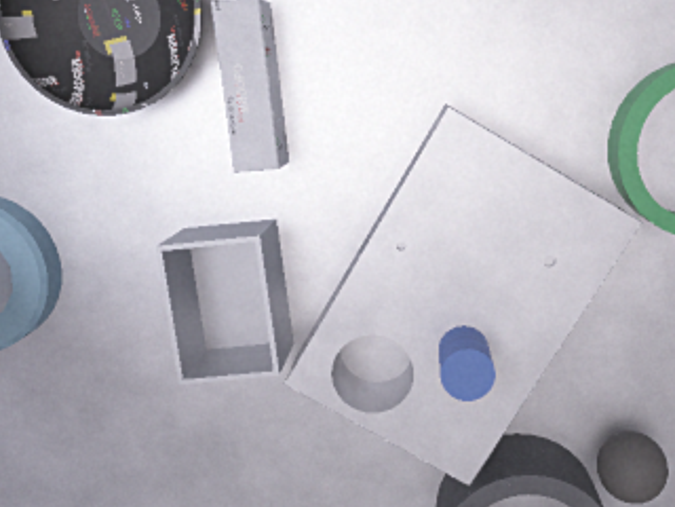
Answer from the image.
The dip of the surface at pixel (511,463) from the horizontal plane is 90 deg.
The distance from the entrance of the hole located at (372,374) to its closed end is 41 mm.
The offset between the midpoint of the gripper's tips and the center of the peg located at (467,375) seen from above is 86 mm.
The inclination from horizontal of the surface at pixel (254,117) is 0 deg.
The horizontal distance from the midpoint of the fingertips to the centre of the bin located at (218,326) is 118 mm.
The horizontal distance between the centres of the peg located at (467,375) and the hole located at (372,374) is 50 mm.
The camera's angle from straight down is 15 deg.
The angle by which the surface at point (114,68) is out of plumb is 62 deg.
